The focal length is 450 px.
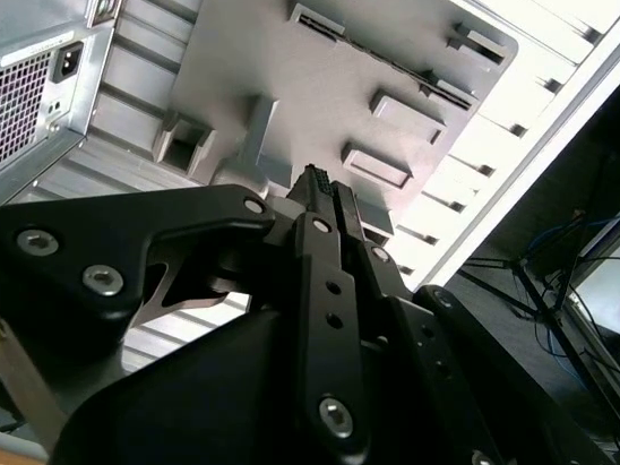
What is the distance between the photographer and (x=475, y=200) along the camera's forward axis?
39.9cm

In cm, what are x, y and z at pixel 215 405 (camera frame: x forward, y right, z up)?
(6.7, -1.4, -2.6)

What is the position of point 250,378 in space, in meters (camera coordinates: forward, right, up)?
(0.074, -0.010, -0.024)

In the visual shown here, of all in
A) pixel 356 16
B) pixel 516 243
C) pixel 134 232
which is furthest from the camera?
pixel 516 243

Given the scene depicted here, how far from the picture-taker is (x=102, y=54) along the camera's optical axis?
0.318 meters

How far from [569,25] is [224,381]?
14.23 inches

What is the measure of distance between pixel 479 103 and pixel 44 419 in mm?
345

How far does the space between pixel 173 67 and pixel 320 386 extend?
0.323m

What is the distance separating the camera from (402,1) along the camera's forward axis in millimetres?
305

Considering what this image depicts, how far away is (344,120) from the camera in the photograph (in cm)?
35.1

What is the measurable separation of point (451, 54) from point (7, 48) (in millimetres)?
276

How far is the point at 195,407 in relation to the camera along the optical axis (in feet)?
0.212

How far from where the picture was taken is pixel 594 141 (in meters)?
1.257

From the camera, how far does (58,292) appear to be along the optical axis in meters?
0.067

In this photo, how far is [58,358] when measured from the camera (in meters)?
0.071

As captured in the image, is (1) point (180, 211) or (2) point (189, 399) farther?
(1) point (180, 211)

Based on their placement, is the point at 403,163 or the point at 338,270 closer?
the point at 338,270

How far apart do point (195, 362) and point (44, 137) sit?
0.310 metres

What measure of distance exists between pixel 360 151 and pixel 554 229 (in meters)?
1.261

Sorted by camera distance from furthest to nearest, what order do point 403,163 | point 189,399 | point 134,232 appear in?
point 403,163
point 134,232
point 189,399

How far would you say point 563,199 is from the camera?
135.5cm

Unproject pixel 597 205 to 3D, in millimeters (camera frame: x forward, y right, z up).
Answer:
(1257, 791, 75)

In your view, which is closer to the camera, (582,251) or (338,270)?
(338,270)
